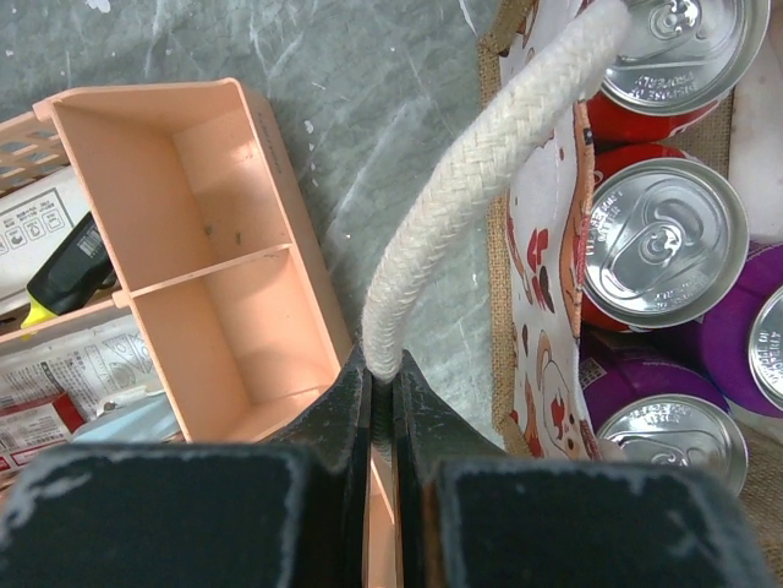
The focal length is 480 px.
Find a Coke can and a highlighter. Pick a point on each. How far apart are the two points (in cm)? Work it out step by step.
Coke can: pixel (667, 235), depth: about 14.9 cm
Highlighter: pixel (75, 272), depth: about 23.6 cm
Offset across the image: about 24.3 cm
Depth offset = 23.6 - 14.9 = 8.7 cm
Total distance = sqrt(offset across the image^2 + depth offset^2) = sqrt(24.3^2 + 8.7^2) = 25.8 cm
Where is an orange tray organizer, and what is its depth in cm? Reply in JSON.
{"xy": [184, 170], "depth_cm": 27.2}
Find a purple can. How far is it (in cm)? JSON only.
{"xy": [732, 342], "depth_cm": 15.9}
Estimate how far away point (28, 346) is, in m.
0.27
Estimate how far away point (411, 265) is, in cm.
8.3
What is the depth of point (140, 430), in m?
0.25
